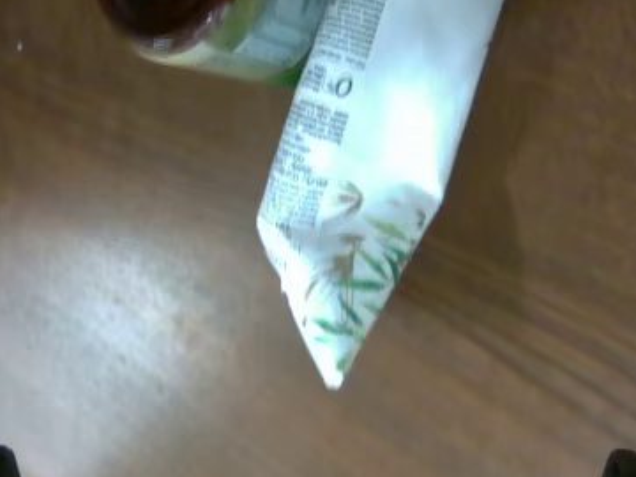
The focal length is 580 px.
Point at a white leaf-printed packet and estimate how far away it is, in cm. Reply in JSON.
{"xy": [398, 59], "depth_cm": 18.0}
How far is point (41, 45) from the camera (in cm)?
32.6
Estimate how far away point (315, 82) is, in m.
0.19
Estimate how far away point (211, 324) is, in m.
0.30
